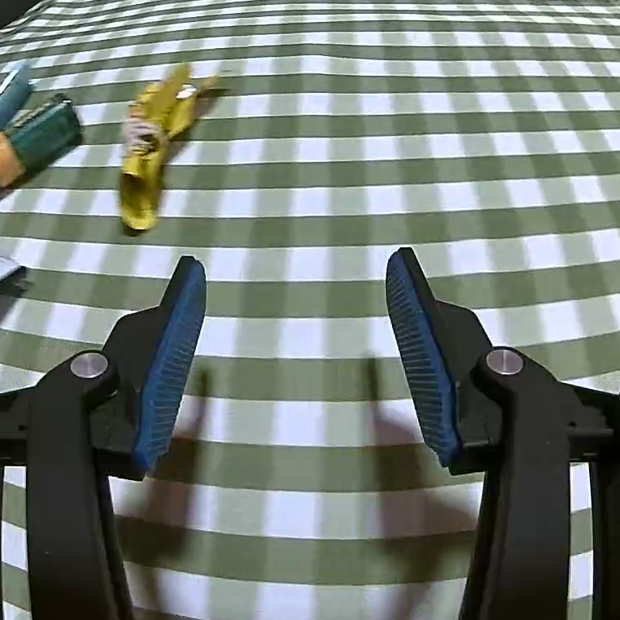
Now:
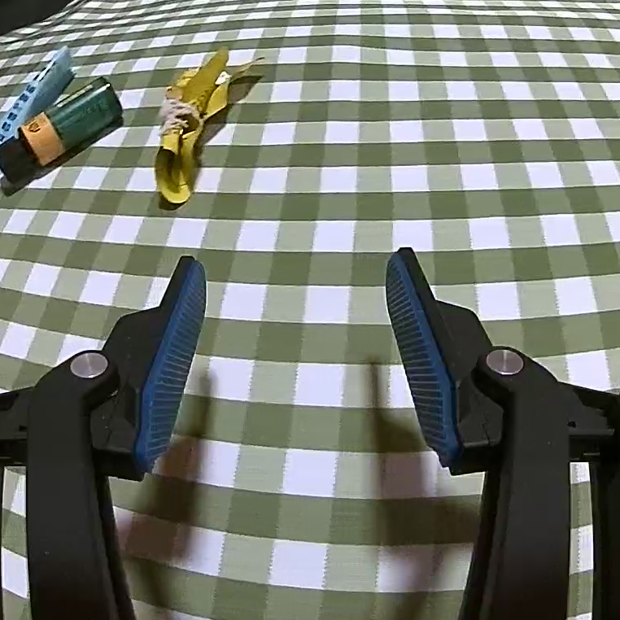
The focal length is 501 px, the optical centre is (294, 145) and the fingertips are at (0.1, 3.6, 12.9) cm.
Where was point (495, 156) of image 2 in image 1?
[474, 174]
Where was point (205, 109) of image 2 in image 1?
[169, 127]
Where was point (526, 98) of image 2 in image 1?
[503, 109]
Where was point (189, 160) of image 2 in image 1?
[153, 182]
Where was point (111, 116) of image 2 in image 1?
[71, 134]
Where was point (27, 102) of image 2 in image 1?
out of view
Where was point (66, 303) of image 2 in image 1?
[30, 337]
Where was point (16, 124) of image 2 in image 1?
out of view
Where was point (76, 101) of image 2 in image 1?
[35, 119]
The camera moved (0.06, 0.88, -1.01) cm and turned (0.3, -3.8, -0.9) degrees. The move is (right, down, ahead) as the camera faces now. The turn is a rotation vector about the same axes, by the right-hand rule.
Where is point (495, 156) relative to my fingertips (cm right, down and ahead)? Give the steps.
Same point in image 1: (474, 174)
Lens distortion: small
Corrected for the turn = (474, 174) rotated by (-0.3, 3.8, 0.9) degrees = (512, 181)
Disparity in y = 181 - 156 = 25 px
Pixels from centre = 181 - 145 = 36 px
Depth = (focal length * move down - pixels from centre * move ahead) / disparity = (501 * 0.88 - 36 * (-1.01)) / 25 = (440.88 - (-36.36)) / 25 = 477.24 / 25 = 19.1 cm
Right of the camera: about 8.1 cm
Down from the camera: about 0.4 cm
From the fingertips = (right, down, depth) - fingertips = (8.1, 0.4, 19.1) - (0.1, 3.6, 12.9) = (8.0, -3.2, 6.2) cm
Would the fingertips close on that exact spot? no
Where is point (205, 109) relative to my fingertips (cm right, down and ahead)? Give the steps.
Same point in image 1: (169, 127)
Lens distortion: small
Corrected for the turn = (169, 127) rotated by (-0.3, 3.8, 0.9) degrees = (204, 128)
Disparity in y = 128 - 109 = 19 px
Pixels from centre = 128 - 145 = -17 px
Depth = (focal length * move down - pixels from centre * move ahead) / disparity = (501 * 0.88 - (-17) * (-1.01)) / 19 = (440.88 - 17.17) / 19 = 423.71 / 19 = 22.3 cm
Right of the camera = (x - centre x) * depth / focal length = (205 - 294) * 22.3 / 501 = -4.0 cm
Down from the camera = (y - centre y) * depth / focal length = (109 - 145) * 22.3 / 501 = -1.6 cm
From the fingertips = (right, down, depth) - fingertips = (-4.0, -1.6, 22.3) - (0.1, 3.6, 12.9) = (-4.1, -5.2, 9.4) cm
Would the fingertips close on that exact spot? no
